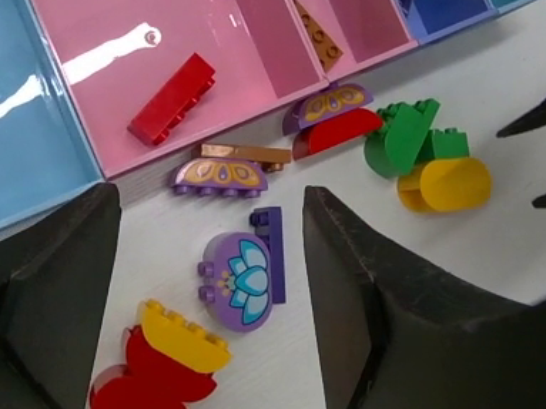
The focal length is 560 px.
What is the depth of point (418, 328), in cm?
5.5
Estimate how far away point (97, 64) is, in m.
0.39
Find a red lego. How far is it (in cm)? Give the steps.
Location: (171, 99)
Edge pixels: (140, 140), (207, 62)
Apparent size = √((207 - 140)² + (140 - 62)²) = 103 px
True size ≈ 6.8 cm
Distance from the camera = focal length × true size / apparent size = 560 × 6.8 / 103 = 37.0 cm
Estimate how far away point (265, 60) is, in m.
0.41
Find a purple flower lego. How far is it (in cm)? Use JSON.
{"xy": [243, 280], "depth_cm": 36.2}
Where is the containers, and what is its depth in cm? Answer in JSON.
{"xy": [40, 96], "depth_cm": 37.3}
